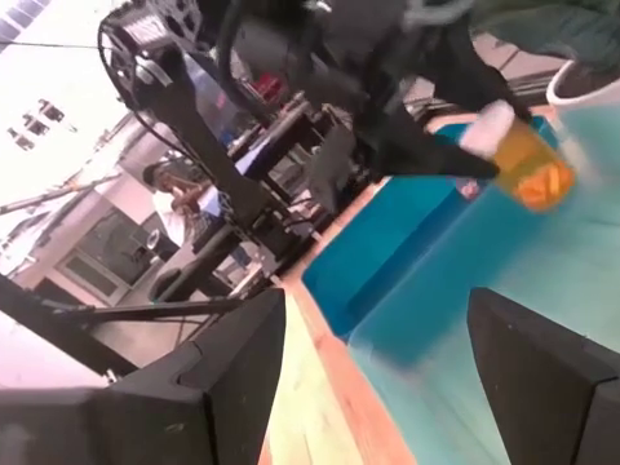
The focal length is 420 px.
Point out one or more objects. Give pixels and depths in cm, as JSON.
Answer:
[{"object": "medicine bottle", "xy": [525, 160], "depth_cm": 25.2}]

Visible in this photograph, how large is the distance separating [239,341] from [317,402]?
1.221ft

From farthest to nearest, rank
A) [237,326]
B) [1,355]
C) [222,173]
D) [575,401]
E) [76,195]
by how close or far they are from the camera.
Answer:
[76,195] → [1,355] → [222,173] → [237,326] → [575,401]

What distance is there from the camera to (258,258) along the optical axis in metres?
0.854

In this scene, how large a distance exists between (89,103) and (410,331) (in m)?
4.038

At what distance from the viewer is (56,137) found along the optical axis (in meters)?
3.685

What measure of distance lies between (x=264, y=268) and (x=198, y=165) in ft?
0.815

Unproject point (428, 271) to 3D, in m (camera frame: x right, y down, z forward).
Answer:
(0.124, 0.041, 0.428)

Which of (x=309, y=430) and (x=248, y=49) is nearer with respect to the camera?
(x=248, y=49)

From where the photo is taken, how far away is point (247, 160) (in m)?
1.350

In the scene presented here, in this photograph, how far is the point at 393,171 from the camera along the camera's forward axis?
0.910 feet

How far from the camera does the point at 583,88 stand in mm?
316

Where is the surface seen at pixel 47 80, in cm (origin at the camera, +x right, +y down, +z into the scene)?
(-217.1, -125.6, 357.5)

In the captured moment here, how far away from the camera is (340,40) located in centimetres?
25.3

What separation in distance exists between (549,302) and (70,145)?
13.714 feet

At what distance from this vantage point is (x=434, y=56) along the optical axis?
0.277 meters

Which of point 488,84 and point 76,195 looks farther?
point 76,195

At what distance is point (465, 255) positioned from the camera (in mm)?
399
